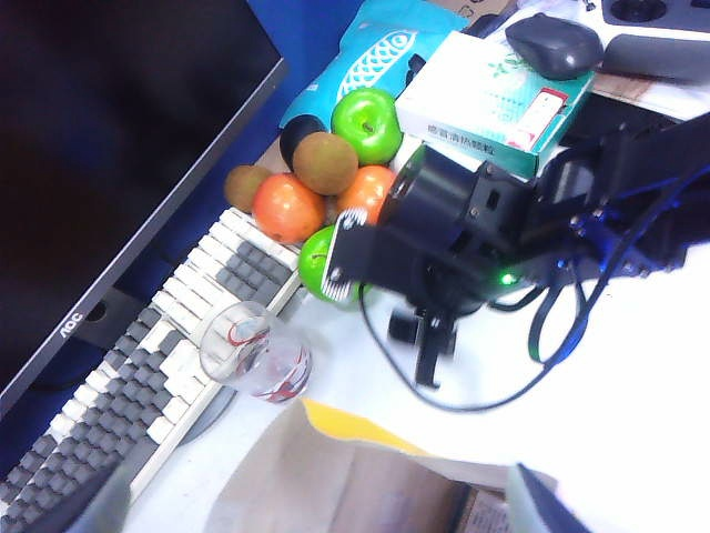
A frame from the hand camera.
From the wrist camera, does the mouse show up left or right of the gripper?
Options: right | left
right
Along the direction of approach, how far does the mouse lie ahead of the tips?
Options: 0.096 metres | 0.405 metres | 0.197 metres | 0.046 metres
0.405 metres
For pointing straight at the mouse, is the needed shift up or down in the camera frame?
Options: down | up
up
